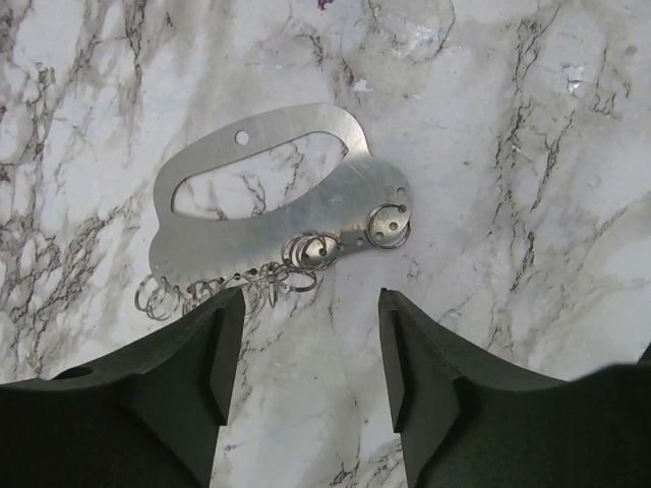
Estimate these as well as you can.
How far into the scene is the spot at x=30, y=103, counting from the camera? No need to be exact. 24 centimeters
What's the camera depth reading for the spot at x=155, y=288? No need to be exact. 24 centimeters
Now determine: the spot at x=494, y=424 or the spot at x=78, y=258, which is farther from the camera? the spot at x=78, y=258
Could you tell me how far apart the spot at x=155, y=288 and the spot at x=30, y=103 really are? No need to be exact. 13 centimeters
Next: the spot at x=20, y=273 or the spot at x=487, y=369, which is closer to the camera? the spot at x=487, y=369
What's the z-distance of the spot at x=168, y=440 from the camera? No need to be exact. 8 centimeters
